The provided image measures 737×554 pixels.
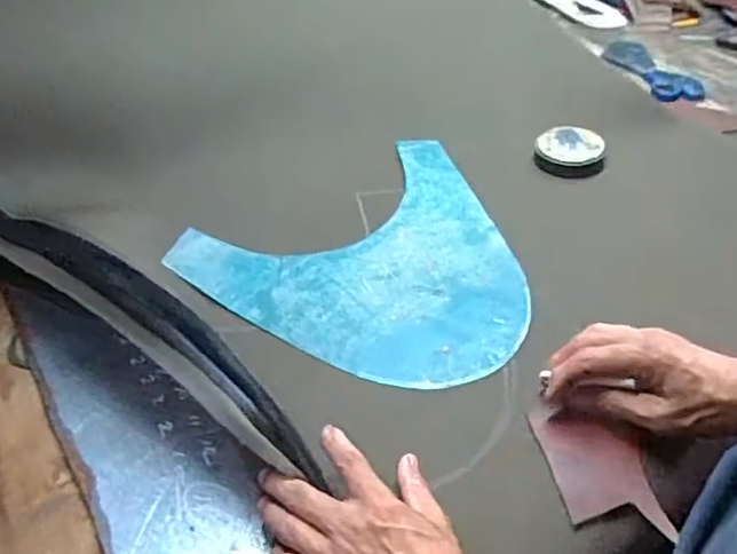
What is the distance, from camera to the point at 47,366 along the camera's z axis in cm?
58.6

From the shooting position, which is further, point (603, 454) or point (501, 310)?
point (501, 310)

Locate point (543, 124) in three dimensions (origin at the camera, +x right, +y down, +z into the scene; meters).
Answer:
(0.264, -0.231, 0.993)

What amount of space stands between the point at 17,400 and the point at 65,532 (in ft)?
0.458

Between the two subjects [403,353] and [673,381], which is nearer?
[673,381]

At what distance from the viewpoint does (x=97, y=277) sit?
20.97 inches

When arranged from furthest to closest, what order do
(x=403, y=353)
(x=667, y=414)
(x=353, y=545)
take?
(x=403, y=353), (x=667, y=414), (x=353, y=545)

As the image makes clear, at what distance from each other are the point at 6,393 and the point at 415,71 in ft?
2.390

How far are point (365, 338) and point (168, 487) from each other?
7.88 inches

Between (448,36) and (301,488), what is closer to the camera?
(301,488)

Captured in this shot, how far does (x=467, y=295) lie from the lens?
615 millimetres

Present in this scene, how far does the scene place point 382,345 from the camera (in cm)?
57.4

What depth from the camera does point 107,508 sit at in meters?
0.480

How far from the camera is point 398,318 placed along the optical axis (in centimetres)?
59.8

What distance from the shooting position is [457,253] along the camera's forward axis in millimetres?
655

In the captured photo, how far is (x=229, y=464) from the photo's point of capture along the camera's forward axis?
0.509 meters

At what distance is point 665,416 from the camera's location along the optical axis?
1.437 ft

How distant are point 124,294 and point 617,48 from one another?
87.5 centimetres

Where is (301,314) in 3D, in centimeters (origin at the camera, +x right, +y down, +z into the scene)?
(-6.2, 3.4, 60.5)

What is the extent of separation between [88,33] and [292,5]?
298 millimetres

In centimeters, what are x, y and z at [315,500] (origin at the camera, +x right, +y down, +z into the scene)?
(-3.5, 14.5, 42.6)

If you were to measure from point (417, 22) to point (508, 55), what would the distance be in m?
0.145

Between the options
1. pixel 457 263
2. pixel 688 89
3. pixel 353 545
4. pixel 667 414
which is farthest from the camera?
pixel 688 89
